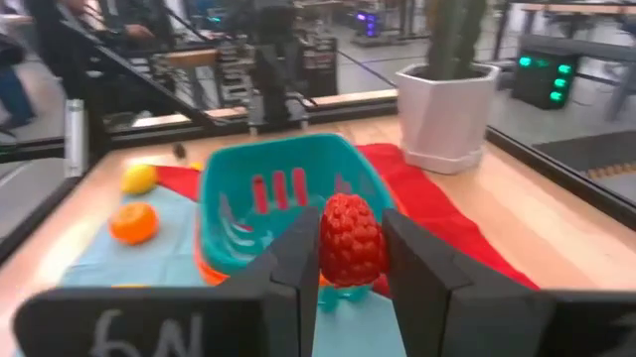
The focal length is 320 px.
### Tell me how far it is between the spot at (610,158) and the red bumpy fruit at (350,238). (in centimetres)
298.8

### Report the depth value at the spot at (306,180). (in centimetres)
43.5

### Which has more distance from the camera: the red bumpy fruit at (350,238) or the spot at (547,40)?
spot at (547,40)

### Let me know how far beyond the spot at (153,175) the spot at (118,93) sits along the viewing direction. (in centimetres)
13.2

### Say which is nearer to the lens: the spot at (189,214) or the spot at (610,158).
spot at (189,214)

